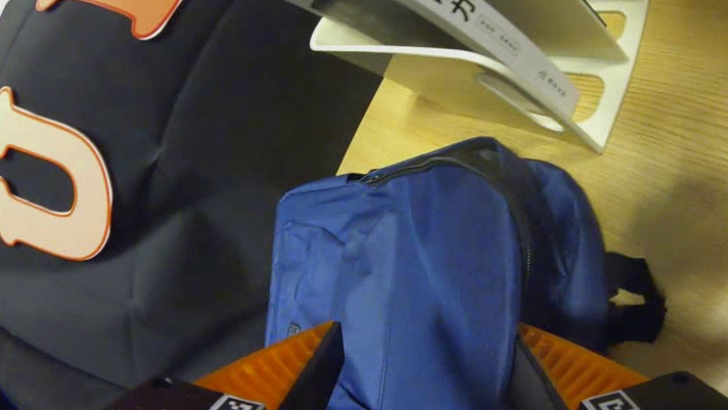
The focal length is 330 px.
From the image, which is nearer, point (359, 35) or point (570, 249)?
point (570, 249)

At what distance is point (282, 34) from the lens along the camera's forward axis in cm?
44.2

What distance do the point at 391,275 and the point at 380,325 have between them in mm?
52

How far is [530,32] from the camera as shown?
211 millimetres

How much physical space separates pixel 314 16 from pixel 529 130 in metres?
0.41

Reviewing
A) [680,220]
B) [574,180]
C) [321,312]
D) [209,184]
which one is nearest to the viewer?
[680,220]

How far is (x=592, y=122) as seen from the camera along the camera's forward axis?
7.71 inches

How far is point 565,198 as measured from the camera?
7.53 inches

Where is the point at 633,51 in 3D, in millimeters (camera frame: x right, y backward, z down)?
(206, -163, -137)

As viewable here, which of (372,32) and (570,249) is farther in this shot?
(372,32)

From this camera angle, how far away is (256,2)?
40.1 cm

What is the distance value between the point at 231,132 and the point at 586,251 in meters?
0.50

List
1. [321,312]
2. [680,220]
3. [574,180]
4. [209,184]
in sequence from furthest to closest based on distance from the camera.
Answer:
[209,184]
[321,312]
[574,180]
[680,220]

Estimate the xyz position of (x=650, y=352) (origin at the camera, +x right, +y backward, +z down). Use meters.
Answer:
(0.173, -0.125, 0.111)

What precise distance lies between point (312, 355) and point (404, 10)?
0.22 metres

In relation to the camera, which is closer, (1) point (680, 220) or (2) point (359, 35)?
(1) point (680, 220)

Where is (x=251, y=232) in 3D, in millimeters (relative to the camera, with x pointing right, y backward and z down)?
(-208, -574, 58)

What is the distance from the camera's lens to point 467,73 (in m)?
0.17

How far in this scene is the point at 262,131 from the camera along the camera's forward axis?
19.96 inches

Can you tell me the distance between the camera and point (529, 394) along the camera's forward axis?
0.09m

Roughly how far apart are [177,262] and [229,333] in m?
0.22

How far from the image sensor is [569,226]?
182 mm

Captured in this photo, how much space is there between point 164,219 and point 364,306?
0.39 m
